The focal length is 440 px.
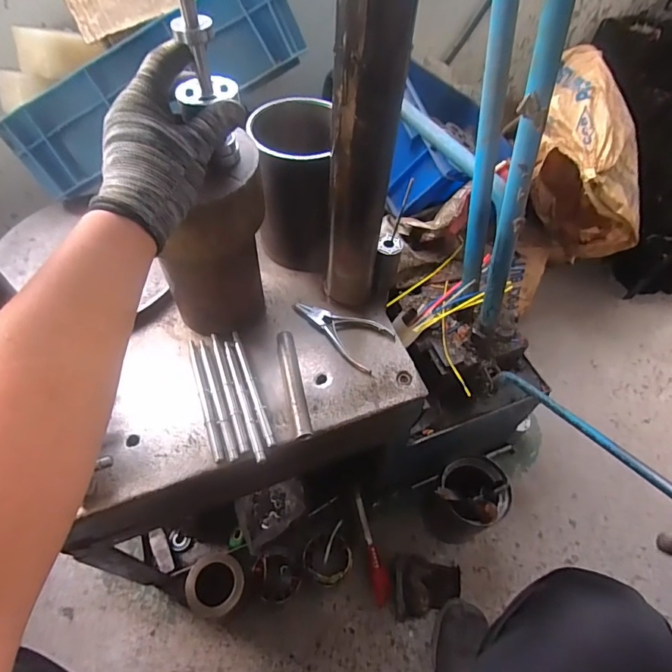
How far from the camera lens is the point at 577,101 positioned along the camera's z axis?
871mm

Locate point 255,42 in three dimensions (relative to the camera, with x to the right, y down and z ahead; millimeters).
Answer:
(-109, -397, 601)

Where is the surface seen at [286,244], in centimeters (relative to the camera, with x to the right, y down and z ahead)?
(-6.9, -12.7, 61.7)

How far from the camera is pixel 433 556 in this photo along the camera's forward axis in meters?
0.835

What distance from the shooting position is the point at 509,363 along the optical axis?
75.7 centimetres

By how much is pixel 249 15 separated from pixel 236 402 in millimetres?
501

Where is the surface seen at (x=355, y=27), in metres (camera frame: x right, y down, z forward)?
(0.015, -0.240, 0.345)

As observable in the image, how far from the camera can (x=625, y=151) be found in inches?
35.95

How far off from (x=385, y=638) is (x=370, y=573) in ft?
0.331

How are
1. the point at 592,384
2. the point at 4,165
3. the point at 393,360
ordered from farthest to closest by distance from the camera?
the point at 592,384 → the point at 4,165 → the point at 393,360

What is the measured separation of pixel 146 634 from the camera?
2.478 ft

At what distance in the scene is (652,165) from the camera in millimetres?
1135

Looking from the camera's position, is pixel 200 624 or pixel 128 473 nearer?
pixel 128 473

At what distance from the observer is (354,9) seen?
1.108 feet

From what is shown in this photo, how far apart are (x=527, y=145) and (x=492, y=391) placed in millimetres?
356

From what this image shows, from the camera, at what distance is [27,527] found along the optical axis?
0.741 feet

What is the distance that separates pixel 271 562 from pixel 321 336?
48.6cm

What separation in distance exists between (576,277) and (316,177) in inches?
37.33

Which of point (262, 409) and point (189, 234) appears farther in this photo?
point (262, 409)

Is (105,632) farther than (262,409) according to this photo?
Yes

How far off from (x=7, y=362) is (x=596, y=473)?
102.5 cm

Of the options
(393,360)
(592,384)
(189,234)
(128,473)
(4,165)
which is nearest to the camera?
(189,234)

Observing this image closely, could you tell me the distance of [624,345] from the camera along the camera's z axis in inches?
45.40
